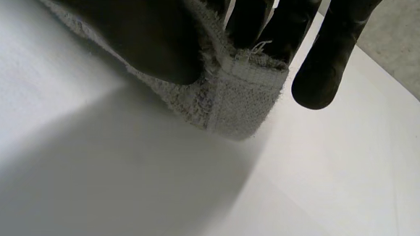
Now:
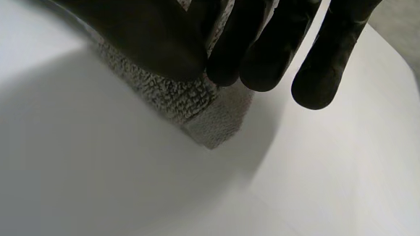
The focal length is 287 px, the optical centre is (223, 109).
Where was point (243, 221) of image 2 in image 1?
out of view
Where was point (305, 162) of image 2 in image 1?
[361, 211]
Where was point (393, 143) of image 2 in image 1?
out of view
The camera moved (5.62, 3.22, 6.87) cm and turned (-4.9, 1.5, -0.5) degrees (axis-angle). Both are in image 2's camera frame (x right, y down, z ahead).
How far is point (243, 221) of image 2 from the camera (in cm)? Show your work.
In image 1: out of view, so can't triangulate
Depth by eye ≈ 12.4 cm
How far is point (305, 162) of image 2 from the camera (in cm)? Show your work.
In image 1: (361, 211)
Lens distortion: small
Without the rotation = (361, 211) rotated by (4.9, -1.5, 0.5) degrees = (348, 184)
Parallax in x = 348 − 305 = 43 px
Pixels from centre = 348 − 223 = 125 px
Depth = (focal length × move right − pixels from centre × move ahead) ÷ parallax = (287 × 5.62 − 125 × 6.87) ÷ 43 = (1612.94 − 858.75) ÷ 43 = 754.19 ÷ 43 = 17.5 cm
